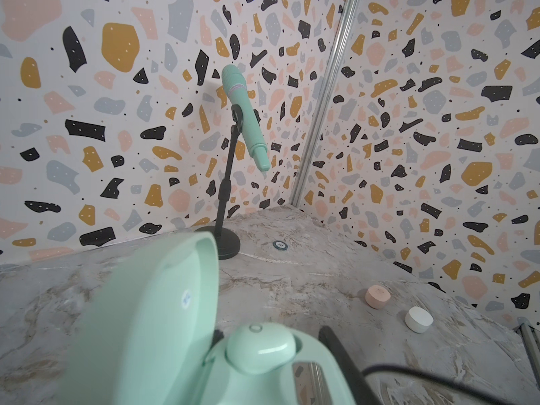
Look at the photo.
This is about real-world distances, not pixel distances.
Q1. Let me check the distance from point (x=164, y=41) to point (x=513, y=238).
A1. 89.1cm

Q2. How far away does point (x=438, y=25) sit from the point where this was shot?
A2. 62.8cm

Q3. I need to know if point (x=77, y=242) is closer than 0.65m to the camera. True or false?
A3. true

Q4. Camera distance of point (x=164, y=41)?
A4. 41.1cm

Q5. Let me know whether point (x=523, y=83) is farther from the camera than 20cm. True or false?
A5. true

